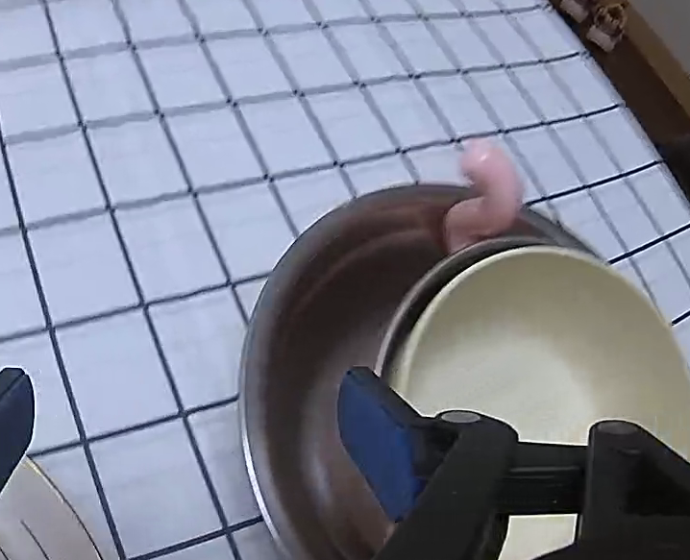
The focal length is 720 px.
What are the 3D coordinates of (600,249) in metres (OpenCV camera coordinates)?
(0.145, -0.014, 0.389)

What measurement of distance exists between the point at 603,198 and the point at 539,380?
0.20 metres

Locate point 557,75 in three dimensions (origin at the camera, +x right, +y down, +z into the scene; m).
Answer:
(0.147, -0.132, 0.456)

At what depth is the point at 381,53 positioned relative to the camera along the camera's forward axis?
1.329 feet

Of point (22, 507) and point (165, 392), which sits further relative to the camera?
point (165, 392)

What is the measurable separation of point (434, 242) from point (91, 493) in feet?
0.54

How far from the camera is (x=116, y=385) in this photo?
0.26 m

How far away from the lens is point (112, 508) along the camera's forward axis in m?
0.24

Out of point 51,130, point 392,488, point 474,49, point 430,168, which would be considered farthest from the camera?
point 474,49

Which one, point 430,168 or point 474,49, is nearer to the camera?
point 430,168

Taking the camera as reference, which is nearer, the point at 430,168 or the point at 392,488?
the point at 392,488

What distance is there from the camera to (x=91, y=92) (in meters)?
0.32

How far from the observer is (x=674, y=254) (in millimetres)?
411

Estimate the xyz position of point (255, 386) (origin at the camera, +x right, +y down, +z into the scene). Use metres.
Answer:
(-0.027, 0.034, 0.223)

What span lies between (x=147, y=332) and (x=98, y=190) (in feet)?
0.23

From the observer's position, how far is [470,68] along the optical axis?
1.399 ft

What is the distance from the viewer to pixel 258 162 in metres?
0.33

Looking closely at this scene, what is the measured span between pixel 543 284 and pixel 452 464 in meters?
0.16

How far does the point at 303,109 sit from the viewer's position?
1.181 ft

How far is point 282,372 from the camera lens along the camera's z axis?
24.1 centimetres

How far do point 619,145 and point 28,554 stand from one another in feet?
1.33

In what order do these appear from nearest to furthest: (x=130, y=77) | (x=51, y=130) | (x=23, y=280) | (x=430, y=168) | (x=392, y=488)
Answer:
(x=392, y=488), (x=23, y=280), (x=51, y=130), (x=130, y=77), (x=430, y=168)

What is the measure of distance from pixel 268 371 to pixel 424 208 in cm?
10.0
